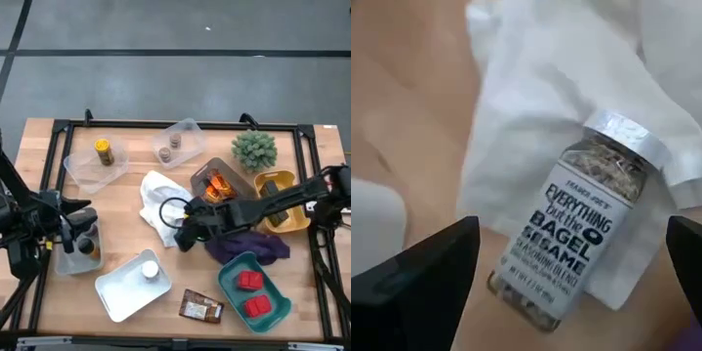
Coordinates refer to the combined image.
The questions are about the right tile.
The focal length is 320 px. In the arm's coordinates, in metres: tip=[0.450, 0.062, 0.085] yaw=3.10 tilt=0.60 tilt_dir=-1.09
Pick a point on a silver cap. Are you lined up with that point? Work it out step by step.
Silver cap: pixel (622, 136)
Where the gripper would land if it went straight down: (597, 228)
Gap right in the image ~ 0.012 m
Gap up in the image ~ 0.041 m
Image right, in the arm's axes = (cos(yaw), sin(yaw)) = (cos(3.10), sin(3.10)) = (-0.999, 0.042)
Image up, in the arm's axes = (-sin(yaw), cos(yaw)) = (-0.042, -0.999)
Move = gap right * image right + gap up * image up = 0.012 * (-0.999, 0.042) + 0.041 * (-0.042, -0.999) = (-0.014, -0.040) m
New position = tip + move = (0.450, 0.062) + (-0.014, -0.040) = (0.436, 0.022) m
Length of the move = sqrt((-0.014)**2 + (-0.040)**2) = 0.042 m
Lined up (within 0.02 m)? 0.042 >= 0.02, so no
